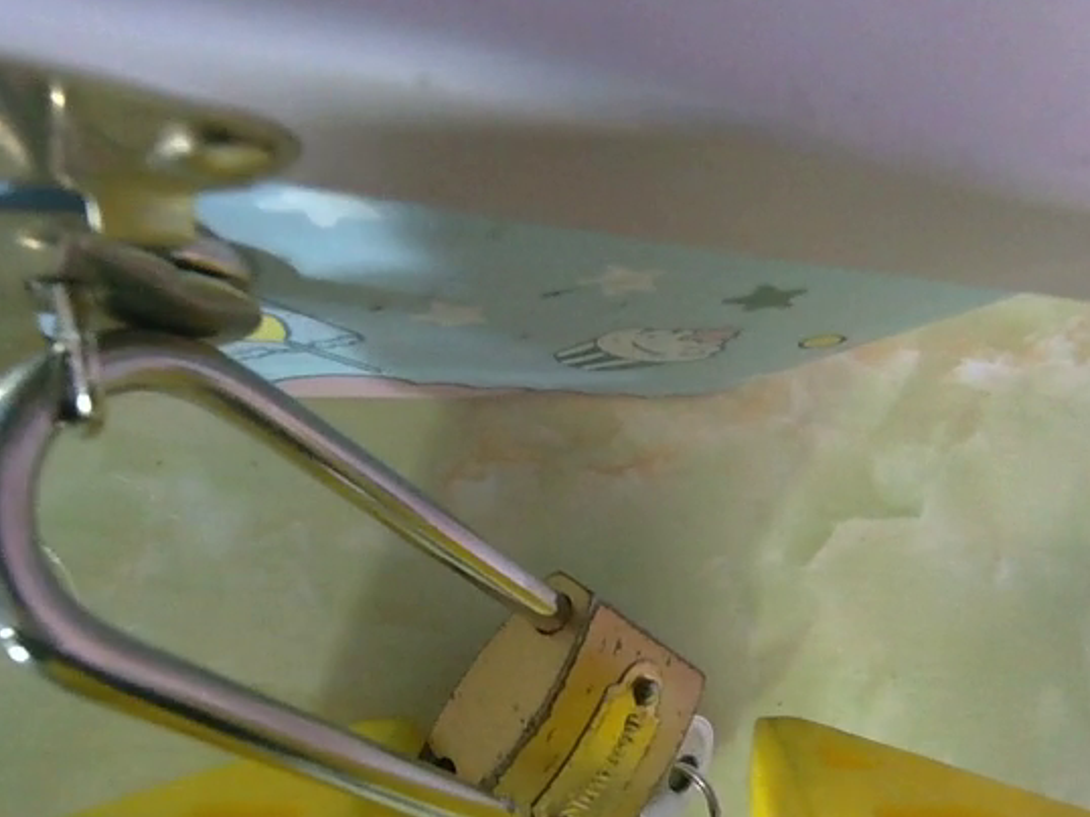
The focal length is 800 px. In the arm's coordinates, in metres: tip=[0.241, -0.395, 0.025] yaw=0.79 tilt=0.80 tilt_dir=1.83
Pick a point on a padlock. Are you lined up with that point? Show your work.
Padlock: pixel (566, 726)
Going straight down, the gripper lands at: (584, 708)
Offset right in the image ~ -0.008 m
Offset up in the image ~ 0.000 m
Image right, in the arm's axes = (cos(yaw), sin(yaw)) = (cos(0.79), sin(0.79)) = (0.704, 0.710)
Image up, in the arm's axes = (-sin(yaw), cos(yaw)) = (-0.710, 0.704)
Move = offset right * image right + offset up * image up = -0.008 * (0.704, 0.710) + 0.000 * (-0.710, 0.704) = (-0.006, -0.006) m
New position = tip + move = (0.241, -0.395) + (-0.006, -0.006) = (0.235, -0.401) m
Distance to move = sqrt((-0.006)**2 + (-0.006)**2) = 0.008 m
Lined up (within 0.02 m)? 0.008 < 0.02, so yes
